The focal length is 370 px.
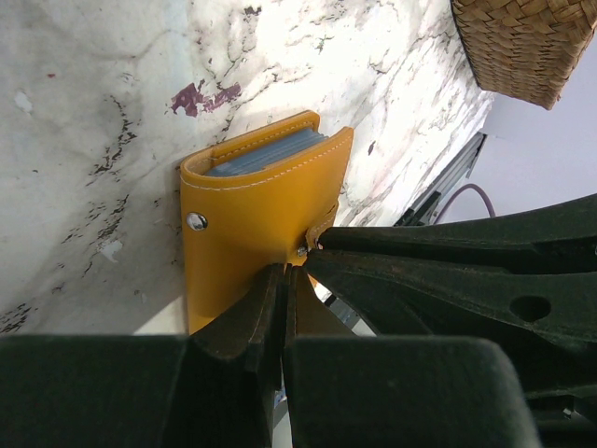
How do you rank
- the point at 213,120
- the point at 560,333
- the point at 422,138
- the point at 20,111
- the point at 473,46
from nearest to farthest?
1. the point at 20,111
2. the point at 560,333
3. the point at 213,120
4. the point at 473,46
5. the point at 422,138

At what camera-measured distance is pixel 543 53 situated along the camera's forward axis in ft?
0.781

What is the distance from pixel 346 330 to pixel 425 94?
0.792 feet

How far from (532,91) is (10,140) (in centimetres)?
40.8

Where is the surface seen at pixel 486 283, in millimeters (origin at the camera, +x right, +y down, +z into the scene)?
(56, 16, 109)

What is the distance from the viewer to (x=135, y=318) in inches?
4.87

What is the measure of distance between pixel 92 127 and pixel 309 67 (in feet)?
0.276

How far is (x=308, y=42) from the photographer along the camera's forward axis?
13.0cm

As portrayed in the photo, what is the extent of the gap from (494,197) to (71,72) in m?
0.755

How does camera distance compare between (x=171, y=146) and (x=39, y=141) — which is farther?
(x=171, y=146)

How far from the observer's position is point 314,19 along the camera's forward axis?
12.7 centimetres

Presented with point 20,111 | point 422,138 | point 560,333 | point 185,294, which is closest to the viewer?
point 20,111

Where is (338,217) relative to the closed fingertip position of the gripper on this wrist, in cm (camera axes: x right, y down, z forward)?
(3.1, -2.6, 9.4)

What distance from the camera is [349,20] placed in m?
0.145

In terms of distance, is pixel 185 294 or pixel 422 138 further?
pixel 422 138

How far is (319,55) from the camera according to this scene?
0.139 meters

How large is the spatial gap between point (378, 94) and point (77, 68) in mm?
160

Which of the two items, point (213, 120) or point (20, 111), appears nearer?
point (20, 111)

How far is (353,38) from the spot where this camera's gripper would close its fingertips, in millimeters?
103

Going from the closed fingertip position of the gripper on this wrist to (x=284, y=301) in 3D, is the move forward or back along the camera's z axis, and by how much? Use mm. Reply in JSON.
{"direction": "back", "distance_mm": 42}

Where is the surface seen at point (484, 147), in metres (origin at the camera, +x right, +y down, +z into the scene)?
(0.333, -0.148, 0.662)

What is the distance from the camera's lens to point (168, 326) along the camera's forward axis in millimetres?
142

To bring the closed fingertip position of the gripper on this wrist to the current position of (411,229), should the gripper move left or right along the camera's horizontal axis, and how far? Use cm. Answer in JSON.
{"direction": "right", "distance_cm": 4.9}

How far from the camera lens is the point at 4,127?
2.67 inches

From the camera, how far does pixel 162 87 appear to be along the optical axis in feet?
0.299

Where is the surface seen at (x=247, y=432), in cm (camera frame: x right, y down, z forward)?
(-1.0, 3.7, 6.5)
